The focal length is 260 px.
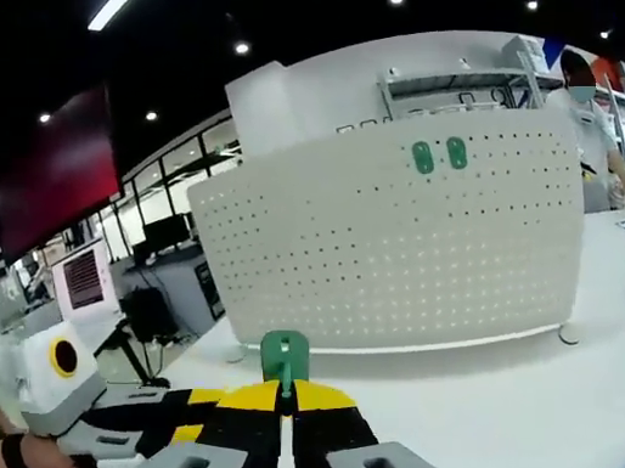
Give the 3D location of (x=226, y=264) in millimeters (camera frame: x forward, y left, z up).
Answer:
(479, 167, -58)

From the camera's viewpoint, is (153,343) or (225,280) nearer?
(225,280)

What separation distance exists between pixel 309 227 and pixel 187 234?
9.356 feet

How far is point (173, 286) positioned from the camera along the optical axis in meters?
2.114

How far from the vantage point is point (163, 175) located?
13.370 feet

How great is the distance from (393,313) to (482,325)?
166 millimetres

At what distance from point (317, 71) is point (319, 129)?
72.5 cm

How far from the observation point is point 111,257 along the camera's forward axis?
4.495 m

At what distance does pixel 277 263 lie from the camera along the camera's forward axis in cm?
44.1

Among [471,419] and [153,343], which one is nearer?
[471,419]

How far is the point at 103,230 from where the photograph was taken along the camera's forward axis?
4527mm

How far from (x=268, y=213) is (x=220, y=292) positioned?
0.214 meters

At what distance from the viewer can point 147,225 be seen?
2476 millimetres

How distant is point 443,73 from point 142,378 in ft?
9.231

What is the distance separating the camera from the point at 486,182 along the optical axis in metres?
0.301

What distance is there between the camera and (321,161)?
14.60 inches

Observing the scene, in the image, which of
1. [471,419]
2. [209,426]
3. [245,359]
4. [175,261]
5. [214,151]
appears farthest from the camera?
[214,151]

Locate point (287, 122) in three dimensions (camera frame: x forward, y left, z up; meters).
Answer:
(2.560, 0.240, 1.202)

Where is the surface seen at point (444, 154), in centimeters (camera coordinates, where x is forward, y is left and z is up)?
(31.3, -18.4, 11.3)

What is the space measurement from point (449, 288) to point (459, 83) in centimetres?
254.6

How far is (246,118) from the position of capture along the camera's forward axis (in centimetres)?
266.0

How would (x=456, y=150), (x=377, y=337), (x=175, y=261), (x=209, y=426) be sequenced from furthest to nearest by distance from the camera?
1. (x=175, y=261)
2. (x=377, y=337)
3. (x=456, y=150)
4. (x=209, y=426)

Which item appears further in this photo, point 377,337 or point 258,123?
point 258,123
